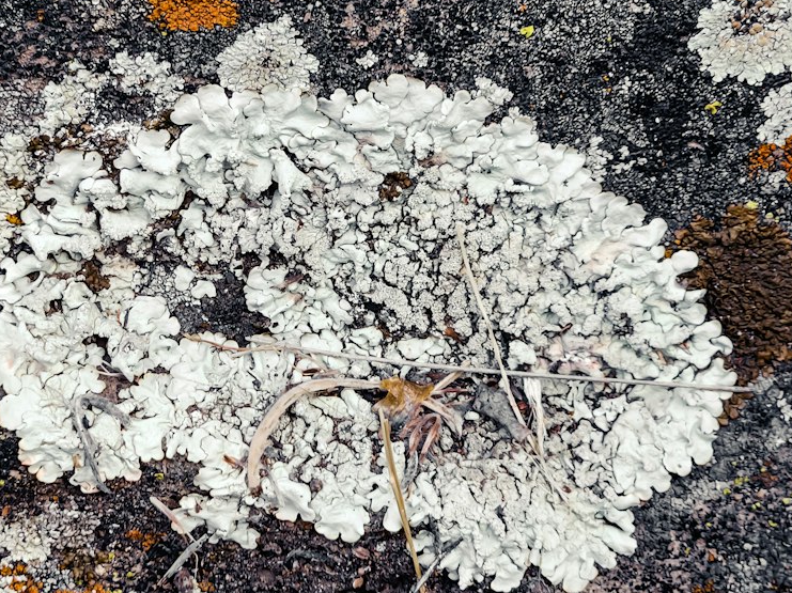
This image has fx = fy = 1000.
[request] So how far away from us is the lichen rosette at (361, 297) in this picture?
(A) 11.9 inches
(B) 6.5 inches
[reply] (B)
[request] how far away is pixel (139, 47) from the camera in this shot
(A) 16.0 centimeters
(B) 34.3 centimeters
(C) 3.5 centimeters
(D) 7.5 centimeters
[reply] (A)
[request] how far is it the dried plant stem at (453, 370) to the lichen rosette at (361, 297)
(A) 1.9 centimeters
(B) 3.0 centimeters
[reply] (A)
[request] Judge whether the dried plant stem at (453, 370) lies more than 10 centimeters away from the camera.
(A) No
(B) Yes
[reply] (B)
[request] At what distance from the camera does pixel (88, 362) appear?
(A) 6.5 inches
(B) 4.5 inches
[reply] (A)
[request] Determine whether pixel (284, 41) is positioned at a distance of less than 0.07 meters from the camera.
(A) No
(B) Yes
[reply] (A)
